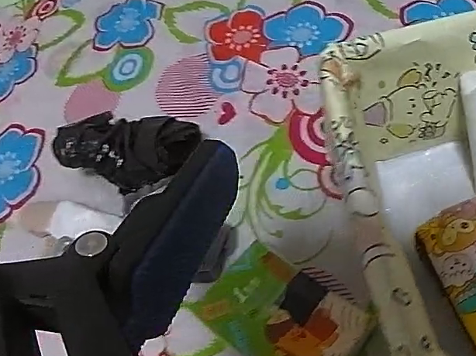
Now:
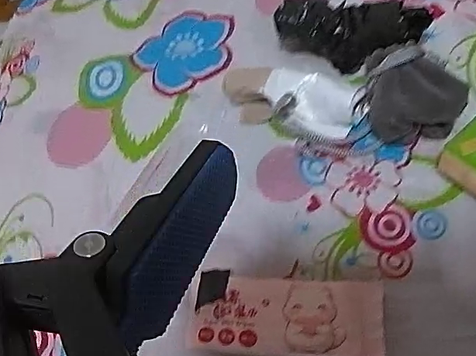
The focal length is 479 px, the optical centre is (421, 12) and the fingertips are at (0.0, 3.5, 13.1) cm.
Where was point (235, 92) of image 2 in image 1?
[30, 229]
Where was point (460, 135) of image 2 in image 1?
[214, 290]
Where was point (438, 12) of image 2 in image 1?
[229, 114]
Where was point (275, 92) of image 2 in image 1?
[58, 231]
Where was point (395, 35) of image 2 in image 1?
[157, 166]
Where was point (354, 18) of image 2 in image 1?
[123, 144]
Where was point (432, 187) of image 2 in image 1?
[199, 339]
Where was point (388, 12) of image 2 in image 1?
[152, 139]
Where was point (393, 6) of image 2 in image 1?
[156, 131]
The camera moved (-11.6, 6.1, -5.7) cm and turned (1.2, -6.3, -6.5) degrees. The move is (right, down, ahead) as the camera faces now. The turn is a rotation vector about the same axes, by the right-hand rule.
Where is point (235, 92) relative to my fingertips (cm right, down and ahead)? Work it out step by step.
Match in image 1: (30, 229)
Lens distortion: too large to triangulate
Estimated depth ≈ 27.6 cm
Right of the camera ≈ -11.5 cm
Down from the camera ≈ 4.9 cm
Offset = (right, down, depth) - fingertips = (-11.5, 4.9, 27.6) - (0.0, 3.5, 13.1) = (-11.5, 1.4, 14.5) cm
If I closed now, would that point be between the fingertips? no
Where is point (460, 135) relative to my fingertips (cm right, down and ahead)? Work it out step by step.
Match in image 1: (214, 290)
Lens distortion: too large to triangulate
Estimated depth ≈ 24.3 cm
Right of the camera ≈ 2.1 cm
Down from the camera ≈ 6.4 cm
Offset = (right, down, depth) - fingertips = (2.1, 6.4, 24.3) - (0.0, 3.5, 13.1) = (2.1, 2.9, 11.2) cm
If I closed now, would that point be between the fingertips? no
